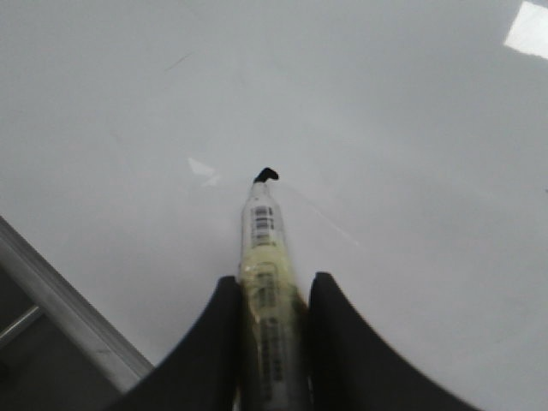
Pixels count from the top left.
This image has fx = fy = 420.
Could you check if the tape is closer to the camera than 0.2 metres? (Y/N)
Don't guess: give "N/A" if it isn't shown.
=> N/A
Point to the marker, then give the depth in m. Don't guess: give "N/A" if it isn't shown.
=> (261,227), 0.138 metres
